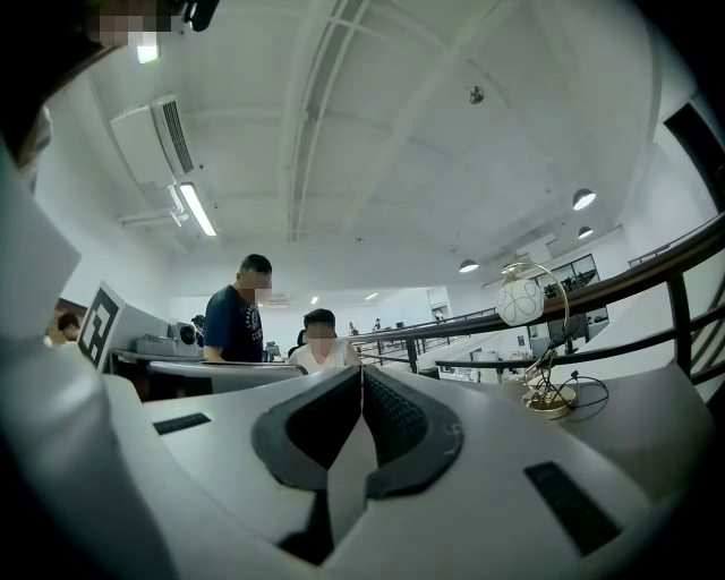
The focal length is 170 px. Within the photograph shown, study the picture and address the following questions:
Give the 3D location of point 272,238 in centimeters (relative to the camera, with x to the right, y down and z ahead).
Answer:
(-206.7, -108.0, 356.3)

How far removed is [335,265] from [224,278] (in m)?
2.59

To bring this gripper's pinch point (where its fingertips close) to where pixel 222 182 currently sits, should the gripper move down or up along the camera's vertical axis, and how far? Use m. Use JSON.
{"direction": "up", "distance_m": 1.671}

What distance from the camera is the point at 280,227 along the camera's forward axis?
10.613ft

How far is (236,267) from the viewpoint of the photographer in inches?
131.52

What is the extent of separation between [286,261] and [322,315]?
3.17 meters

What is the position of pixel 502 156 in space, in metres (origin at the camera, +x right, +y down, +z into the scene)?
(2.515, -2.346, 2.159)

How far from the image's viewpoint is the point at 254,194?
2.41 m

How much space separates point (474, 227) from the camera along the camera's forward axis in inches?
159.13

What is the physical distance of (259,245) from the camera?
3.49 m

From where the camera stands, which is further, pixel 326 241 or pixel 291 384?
pixel 326 241

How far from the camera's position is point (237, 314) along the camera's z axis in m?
0.75

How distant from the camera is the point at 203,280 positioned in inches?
121.30

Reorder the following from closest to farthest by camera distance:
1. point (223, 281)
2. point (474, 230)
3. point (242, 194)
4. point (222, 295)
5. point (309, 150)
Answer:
1. point (222, 295)
2. point (309, 150)
3. point (242, 194)
4. point (223, 281)
5. point (474, 230)

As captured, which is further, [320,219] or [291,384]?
[320,219]

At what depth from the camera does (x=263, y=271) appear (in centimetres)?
80.5

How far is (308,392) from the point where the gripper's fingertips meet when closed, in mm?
40

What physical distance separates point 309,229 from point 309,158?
5.714 feet

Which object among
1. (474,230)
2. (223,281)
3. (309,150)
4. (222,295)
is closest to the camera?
(222,295)

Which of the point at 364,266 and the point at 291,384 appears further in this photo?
the point at 364,266

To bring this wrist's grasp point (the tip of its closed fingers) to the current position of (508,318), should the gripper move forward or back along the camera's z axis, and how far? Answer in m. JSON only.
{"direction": "forward", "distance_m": 0.250}

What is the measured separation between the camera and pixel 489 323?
619mm

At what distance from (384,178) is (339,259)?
2.04 metres

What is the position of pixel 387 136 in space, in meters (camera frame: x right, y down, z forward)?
(0.346, -2.130, 1.981)

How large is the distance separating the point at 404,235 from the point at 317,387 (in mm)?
4538

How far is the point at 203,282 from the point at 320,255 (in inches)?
111.38

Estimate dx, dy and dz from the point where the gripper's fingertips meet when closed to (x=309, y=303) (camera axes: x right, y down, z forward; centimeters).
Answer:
(-144.1, 40.4, 438.8)
